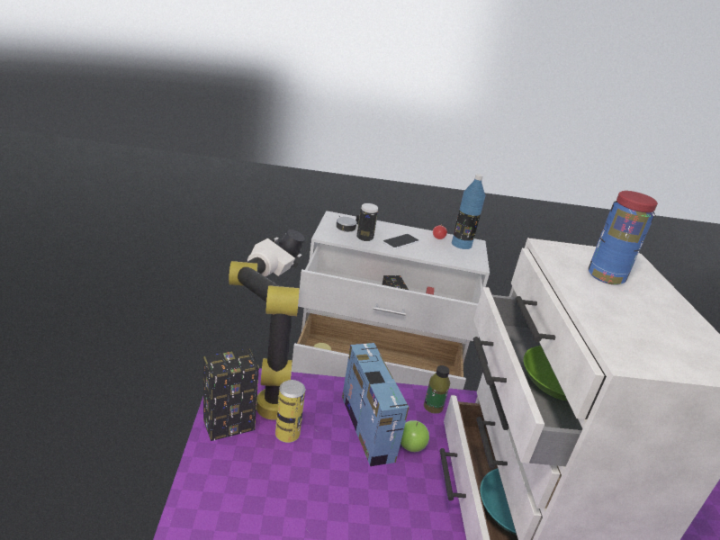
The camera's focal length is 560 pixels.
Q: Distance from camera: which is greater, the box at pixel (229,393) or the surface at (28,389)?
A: surface at (28,389)
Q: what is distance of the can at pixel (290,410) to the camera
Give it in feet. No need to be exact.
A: 4
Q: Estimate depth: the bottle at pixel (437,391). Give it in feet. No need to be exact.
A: 4
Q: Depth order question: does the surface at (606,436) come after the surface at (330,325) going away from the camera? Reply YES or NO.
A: NO
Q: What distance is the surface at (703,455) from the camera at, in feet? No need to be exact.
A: 3
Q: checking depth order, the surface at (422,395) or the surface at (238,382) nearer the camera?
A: surface at (238,382)
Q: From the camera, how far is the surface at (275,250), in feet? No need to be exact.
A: 5
